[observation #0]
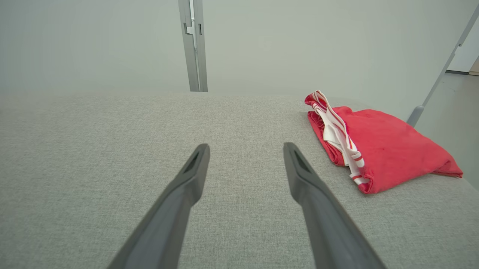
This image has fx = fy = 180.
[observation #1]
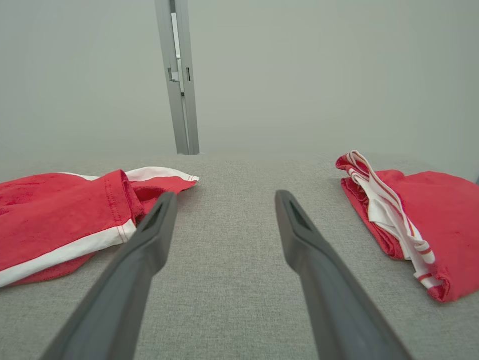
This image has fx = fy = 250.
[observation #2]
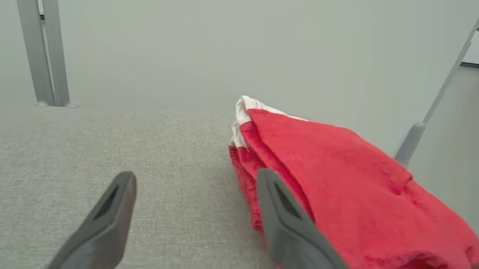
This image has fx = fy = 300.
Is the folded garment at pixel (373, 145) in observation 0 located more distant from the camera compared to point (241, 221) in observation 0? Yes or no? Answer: yes
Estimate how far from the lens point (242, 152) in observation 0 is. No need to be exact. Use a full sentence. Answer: The distance between the lens and point (242, 152) in observation 0 is 27 centimetres.
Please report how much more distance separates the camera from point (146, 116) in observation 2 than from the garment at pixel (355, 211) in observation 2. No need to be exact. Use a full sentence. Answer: Relative to the camera, point (146, 116) in observation 2 is deeper than the garment at pixel (355, 211) in observation 2 by 16 centimetres.
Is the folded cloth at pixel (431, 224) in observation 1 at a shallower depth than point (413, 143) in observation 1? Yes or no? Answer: yes
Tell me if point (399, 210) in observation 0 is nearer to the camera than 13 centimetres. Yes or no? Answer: no
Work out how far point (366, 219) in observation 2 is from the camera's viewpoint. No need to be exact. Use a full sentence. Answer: Relative to the camera, point (366, 219) in observation 2 sits at a depth of 23 centimetres.
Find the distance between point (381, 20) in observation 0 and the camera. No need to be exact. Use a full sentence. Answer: In camera coordinates, point (381, 20) in observation 0 has a depth of 64 centimetres.
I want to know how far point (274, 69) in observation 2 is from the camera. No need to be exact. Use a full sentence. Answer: The camera is separated from point (274, 69) in observation 2 by 78 centimetres.
